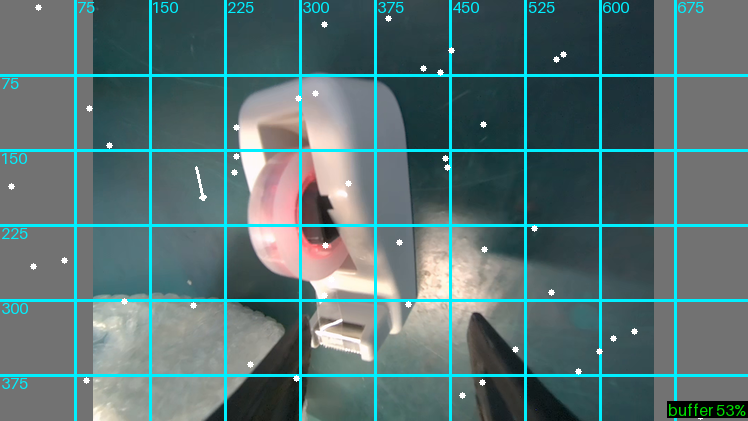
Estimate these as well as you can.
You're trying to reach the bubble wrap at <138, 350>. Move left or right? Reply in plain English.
Going by the photo, left.

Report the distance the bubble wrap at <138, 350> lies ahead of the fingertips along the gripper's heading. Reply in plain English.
3.3 centimeters or so.

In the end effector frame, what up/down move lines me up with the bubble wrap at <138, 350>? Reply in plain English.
About 5.9 centimeters down.

